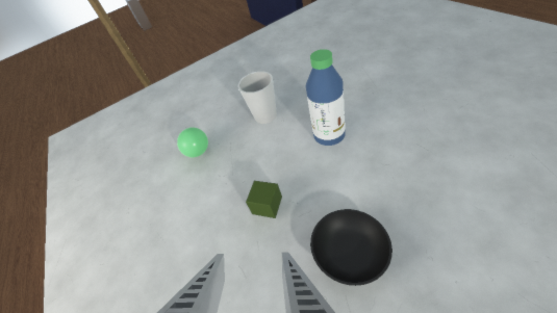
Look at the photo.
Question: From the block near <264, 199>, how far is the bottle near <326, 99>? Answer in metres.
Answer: I'd say 0.171 meters.

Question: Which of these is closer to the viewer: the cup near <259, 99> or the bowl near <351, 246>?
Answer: Should be the bowl.

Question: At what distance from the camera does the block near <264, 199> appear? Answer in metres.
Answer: The depth is 0.411 meters.

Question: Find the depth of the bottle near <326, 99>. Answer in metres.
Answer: 0.423 meters.

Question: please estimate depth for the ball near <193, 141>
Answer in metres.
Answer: The ball near <193, 141> sits about 0.507 meters away.

